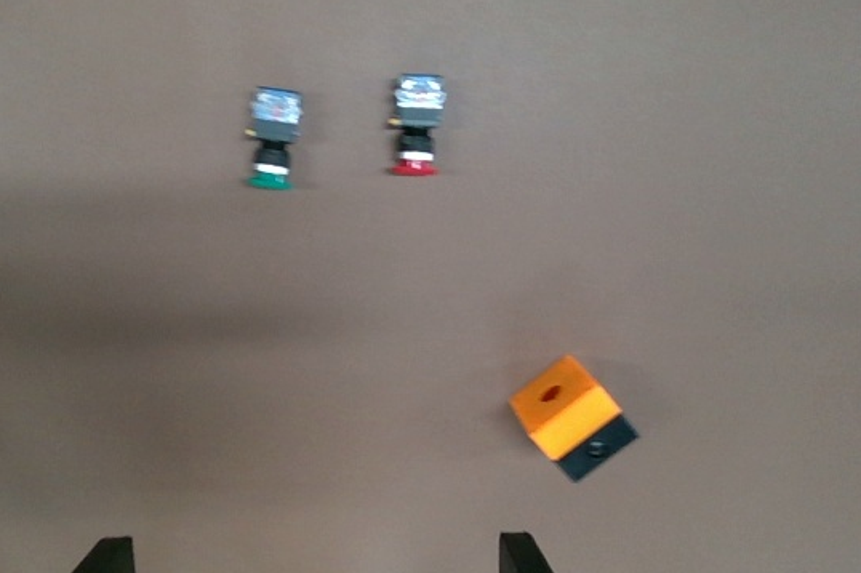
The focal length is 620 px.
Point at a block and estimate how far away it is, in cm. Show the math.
Position in the image: (570, 418)
Opposite edges: (538, 374), (602, 458)
Size in the image = √((602 - 538)² + (458 - 374)²) = 106 px
Real size ≈ 9.3 cm
Depth = focal length · real size / size in the image = 620 · 9.3 / 106 = 54.4 cm
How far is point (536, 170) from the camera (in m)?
0.53
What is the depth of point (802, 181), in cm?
53.7
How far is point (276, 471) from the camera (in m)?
0.61
